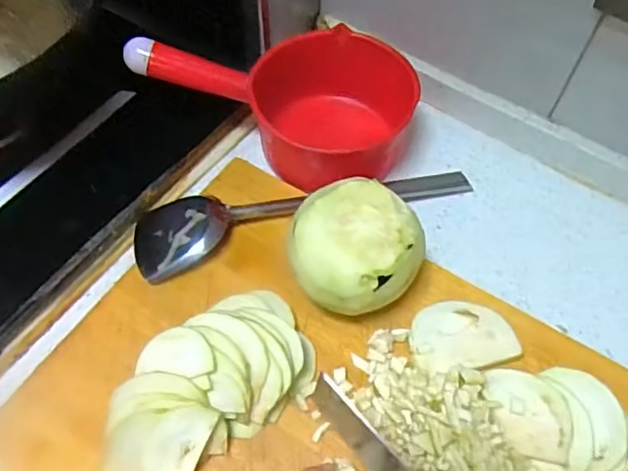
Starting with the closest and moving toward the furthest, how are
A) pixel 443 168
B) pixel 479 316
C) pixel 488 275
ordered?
pixel 479 316 < pixel 488 275 < pixel 443 168

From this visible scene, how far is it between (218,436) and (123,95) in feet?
1.284

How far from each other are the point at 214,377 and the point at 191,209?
178 mm

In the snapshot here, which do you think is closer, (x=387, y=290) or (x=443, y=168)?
(x=387, y=290)

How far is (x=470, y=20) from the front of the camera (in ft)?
2.184

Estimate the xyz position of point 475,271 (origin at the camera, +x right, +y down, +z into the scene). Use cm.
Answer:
(15.9, 3.6, 57.4)

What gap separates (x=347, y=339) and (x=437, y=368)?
0.261 feet

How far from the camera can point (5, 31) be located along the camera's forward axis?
0.592 metres

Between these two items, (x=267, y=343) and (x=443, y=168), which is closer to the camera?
(x=267, y=343)

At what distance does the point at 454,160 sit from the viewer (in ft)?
2.100

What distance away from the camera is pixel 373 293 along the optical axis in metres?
0.452

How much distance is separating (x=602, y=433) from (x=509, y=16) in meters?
0.442

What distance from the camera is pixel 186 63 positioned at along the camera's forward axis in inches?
22.42

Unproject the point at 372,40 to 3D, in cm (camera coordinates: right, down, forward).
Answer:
(6.1, -20.3, 60.6)

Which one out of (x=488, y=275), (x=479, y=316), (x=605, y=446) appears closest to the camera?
(x=605, y=446)

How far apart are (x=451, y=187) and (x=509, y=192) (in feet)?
0.204

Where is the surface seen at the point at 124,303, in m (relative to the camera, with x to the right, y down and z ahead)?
(-0.169, 0.061, 0.519)

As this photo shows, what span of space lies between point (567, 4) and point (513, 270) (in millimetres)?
284

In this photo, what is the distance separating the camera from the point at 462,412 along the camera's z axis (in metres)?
0.438

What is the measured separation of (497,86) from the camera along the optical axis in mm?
684

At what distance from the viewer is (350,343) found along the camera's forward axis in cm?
50.8

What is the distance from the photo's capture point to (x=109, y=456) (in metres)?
0.435

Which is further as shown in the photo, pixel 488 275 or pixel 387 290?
pixel 488 275
